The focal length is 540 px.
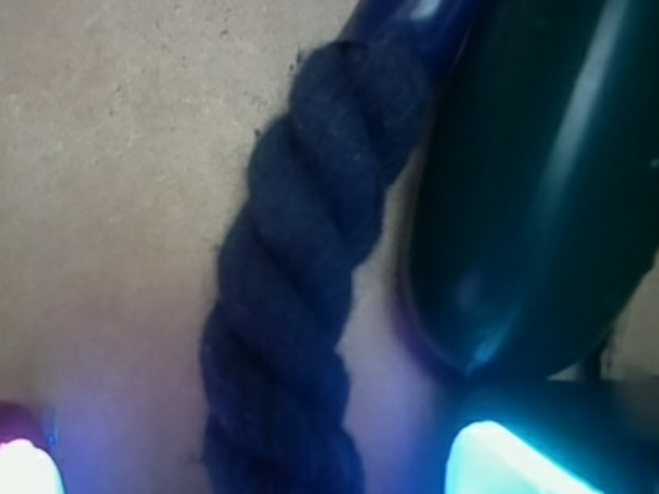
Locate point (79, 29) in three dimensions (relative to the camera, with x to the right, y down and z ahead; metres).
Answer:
(-0.031, -0.028, 0.063)

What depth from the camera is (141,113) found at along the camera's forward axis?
6.5cm

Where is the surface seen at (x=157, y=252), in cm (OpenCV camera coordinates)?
(-2.1, 0.1, 6.5)

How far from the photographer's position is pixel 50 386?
0.200 ft

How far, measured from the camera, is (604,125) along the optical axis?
0.198 feet

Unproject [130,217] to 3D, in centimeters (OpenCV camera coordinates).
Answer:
(-2.5, -0.4, 6.5)

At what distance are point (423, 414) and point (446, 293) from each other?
1.9cm

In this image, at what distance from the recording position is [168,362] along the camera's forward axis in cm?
6.5

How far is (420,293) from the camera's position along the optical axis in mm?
67

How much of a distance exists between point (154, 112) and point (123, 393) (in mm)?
36

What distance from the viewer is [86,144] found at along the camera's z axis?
63 millimetres

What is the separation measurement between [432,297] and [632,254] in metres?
0.02

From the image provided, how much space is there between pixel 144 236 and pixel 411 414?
0.138 ft

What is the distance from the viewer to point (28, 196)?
61 mm

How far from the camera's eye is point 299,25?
0.07 m

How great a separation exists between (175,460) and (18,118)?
0.05 meters

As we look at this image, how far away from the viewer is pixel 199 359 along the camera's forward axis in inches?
2.59

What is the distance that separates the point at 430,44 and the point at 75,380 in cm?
6.0
